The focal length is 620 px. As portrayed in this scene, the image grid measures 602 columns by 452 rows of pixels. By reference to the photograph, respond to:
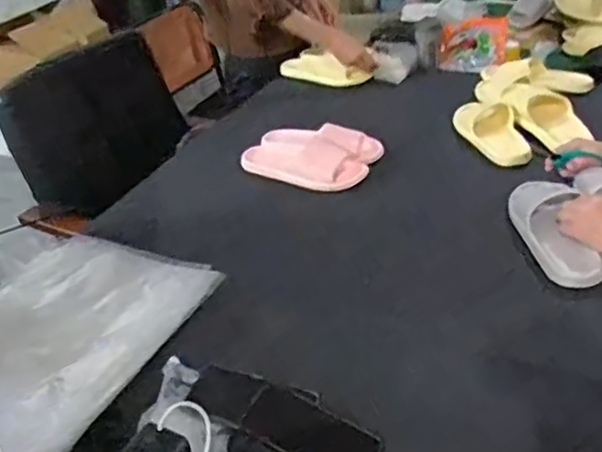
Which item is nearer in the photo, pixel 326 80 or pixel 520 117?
pixel 520 117

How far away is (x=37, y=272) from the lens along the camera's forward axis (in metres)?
1.047

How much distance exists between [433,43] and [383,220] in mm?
779

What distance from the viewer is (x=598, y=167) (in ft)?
3.699

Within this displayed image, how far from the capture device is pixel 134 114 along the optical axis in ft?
5.448

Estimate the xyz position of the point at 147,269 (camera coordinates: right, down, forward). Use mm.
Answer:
(-249, 71, 1016)

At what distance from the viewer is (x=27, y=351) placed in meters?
0.876

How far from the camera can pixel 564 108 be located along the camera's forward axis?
130.2 centimetres

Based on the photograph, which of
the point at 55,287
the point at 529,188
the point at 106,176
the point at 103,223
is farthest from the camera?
the point at 106,176

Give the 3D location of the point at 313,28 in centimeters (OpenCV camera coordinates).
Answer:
(3.4, -54.7, 173.4)

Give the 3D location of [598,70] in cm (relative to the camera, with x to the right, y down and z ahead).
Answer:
(88.7, -46.2, 186.2)

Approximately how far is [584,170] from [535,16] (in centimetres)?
127.2

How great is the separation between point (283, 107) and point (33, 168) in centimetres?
70.3

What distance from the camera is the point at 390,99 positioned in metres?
1.695

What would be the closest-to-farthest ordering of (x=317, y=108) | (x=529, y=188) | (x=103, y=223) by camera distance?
(x=529, y=188) → (x=103, y=223) → (x=317, y=108)

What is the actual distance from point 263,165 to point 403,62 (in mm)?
656

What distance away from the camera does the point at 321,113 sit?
5.865ft

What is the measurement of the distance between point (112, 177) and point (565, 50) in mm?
1533

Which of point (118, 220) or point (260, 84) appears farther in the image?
point (260, 84)

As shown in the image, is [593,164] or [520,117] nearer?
[593,164]

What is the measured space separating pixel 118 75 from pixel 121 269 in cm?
76.8

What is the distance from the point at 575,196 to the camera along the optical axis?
106.6cm

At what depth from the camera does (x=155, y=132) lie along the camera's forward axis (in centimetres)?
170.1
